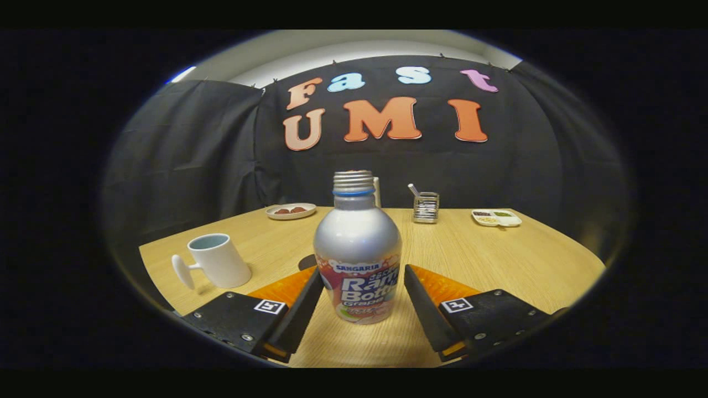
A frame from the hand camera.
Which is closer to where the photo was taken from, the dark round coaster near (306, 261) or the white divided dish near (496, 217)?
The dark round coaster.
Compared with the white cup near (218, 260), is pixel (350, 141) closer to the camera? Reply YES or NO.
NO.
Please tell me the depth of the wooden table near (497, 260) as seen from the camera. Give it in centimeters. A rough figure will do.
26 cm.
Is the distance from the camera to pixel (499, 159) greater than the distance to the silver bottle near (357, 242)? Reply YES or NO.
YES.
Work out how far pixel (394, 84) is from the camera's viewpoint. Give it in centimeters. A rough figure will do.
72 cm.
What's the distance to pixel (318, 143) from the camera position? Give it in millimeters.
906 mm.
